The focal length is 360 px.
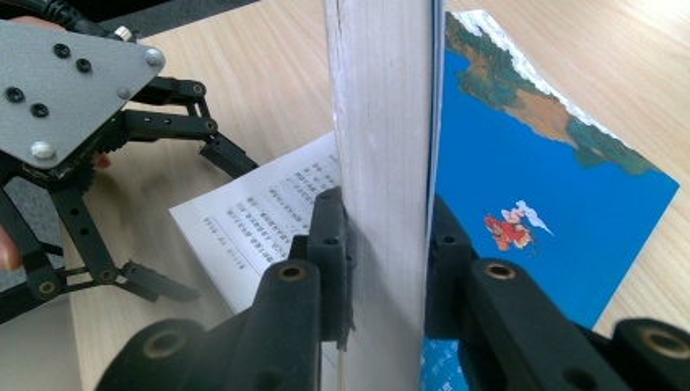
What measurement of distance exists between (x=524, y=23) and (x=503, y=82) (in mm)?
97

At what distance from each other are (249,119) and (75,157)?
12.9 centimetres

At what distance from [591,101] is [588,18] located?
96 millimetres

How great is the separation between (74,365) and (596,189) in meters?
0.376

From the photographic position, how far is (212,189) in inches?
9.51

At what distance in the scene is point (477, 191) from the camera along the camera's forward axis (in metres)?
0.225

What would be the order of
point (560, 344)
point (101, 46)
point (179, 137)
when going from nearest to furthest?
point (560, 344)
point (101, 46)
point (179, 137)

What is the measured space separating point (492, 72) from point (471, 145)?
0.063 metres

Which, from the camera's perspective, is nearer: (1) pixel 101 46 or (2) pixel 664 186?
(1) pixel 101 46

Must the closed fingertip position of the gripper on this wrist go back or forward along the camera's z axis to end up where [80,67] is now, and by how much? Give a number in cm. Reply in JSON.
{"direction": "forward", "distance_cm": 2.3}

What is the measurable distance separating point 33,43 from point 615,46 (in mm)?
382

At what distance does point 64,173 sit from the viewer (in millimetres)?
151

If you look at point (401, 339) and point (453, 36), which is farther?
point (453, 36)

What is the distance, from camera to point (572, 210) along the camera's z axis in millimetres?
216

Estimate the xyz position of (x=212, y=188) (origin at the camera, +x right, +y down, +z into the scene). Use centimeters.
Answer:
(-9.0, -0.5, 24.2)

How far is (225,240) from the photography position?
215mm

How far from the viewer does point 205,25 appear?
0.315m

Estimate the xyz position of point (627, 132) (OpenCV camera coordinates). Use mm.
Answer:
(205, -45, 254)

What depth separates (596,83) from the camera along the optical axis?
0.275 metres

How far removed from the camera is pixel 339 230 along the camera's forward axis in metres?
0.081

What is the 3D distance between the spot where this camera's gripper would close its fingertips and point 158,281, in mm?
130

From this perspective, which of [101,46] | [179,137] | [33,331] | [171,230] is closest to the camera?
[101,46]

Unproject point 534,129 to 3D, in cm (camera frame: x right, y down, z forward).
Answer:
(12.9, -4.4, 23.9)

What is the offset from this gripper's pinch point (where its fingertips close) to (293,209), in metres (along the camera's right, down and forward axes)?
(-0.041, 0.003, 0.113)

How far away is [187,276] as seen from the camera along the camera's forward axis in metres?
0.214

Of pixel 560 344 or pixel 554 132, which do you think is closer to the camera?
pixel 560 344

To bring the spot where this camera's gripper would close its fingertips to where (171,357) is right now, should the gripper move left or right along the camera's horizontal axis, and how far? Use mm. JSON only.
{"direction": "left", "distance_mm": 34}
